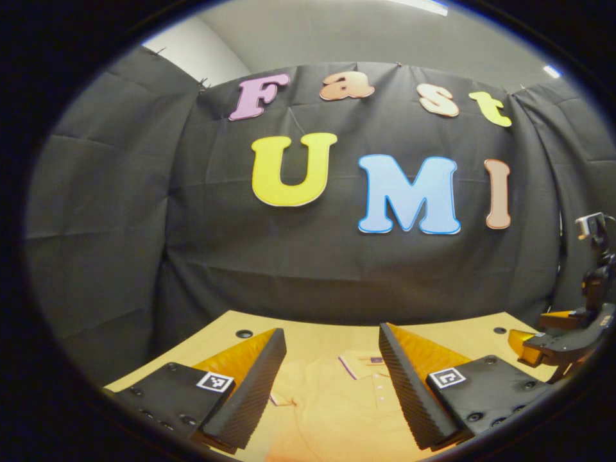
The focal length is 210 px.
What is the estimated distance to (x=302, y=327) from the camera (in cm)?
64.8

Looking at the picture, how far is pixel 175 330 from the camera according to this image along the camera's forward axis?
84.1 centimetres

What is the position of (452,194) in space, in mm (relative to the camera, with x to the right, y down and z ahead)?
(531, -160, 618)

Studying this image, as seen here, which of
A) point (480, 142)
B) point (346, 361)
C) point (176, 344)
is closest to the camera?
point (346, 361)

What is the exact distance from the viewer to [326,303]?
0.707 m

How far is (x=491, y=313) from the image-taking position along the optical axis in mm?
527

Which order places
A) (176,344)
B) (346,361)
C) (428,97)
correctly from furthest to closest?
(176,344)
(428,97)
(346,361)

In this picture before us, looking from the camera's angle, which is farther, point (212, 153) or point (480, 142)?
point (212, 153)

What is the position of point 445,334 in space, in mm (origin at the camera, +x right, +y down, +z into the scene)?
(446, 394, 484)

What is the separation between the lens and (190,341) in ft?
1.556

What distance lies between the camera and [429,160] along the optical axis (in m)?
0.659

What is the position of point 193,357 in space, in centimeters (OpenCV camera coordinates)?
(-33.1, 38.6, 39.5)

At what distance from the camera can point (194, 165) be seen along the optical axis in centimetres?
93.2

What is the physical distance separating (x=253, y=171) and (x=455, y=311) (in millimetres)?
1060

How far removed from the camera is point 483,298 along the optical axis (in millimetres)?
548

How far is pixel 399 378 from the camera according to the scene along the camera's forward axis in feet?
0.244

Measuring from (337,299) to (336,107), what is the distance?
95.9cm

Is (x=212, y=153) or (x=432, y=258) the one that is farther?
(x=212, y=153)

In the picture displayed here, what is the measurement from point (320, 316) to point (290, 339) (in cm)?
17.9

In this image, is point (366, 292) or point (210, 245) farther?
point (210, 245)

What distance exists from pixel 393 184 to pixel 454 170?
0.893 ft

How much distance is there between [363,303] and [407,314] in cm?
17.5

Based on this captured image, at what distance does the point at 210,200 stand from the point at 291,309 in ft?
2.132
